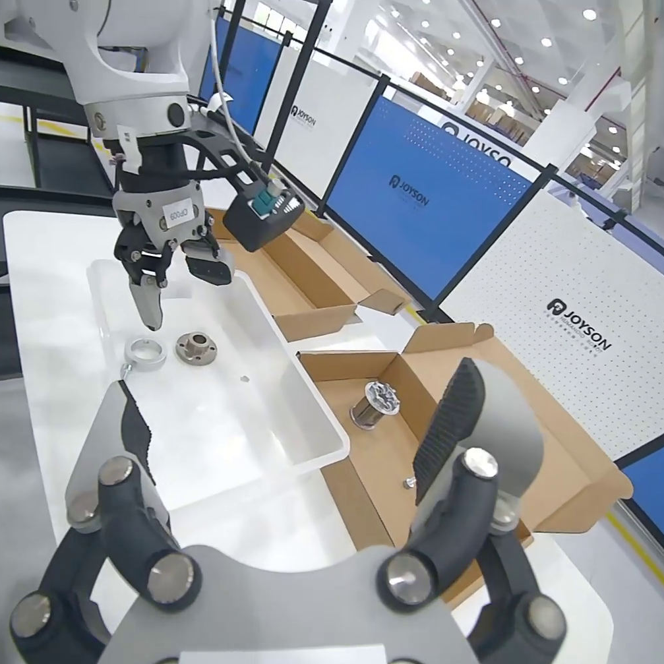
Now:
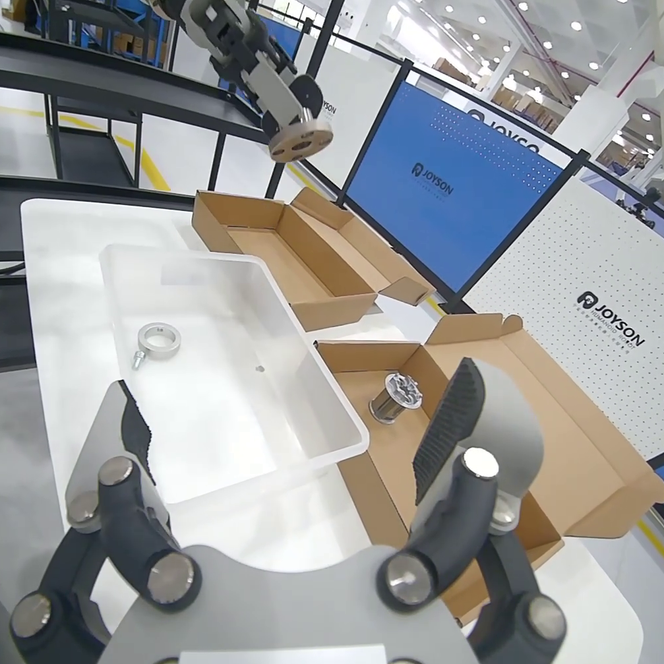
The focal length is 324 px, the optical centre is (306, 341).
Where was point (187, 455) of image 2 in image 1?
[175, 465]
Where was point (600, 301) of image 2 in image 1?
[568, 307]
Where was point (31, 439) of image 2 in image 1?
[9, 452]
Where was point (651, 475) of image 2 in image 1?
[617, 473]
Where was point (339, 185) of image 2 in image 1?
[320, 195]
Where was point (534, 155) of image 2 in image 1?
[505, 169]
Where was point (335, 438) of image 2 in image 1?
[318, 444]
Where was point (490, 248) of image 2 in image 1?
[465, 257]
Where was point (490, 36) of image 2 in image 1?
[464, 51]
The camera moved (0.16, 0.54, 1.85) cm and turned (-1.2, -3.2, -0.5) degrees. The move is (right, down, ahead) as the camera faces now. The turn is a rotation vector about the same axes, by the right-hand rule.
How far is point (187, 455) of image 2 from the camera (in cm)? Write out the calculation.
Same point in image 1: (175, 465)
Lens distortion: small
With the camera's turn undone = (175, 465) rotated by (1.2, 3.2, 0.5) degrees = (196, 454)
Shift in x = 196 − 187 = 9 px, too small to triangulate
Estimated depth ≈ 31.5 cm
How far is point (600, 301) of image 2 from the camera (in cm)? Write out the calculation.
Same point in image 1: (568, 307)
Lens distortion: too large to triangulate
Estimated depth ≈ 159.2 cm
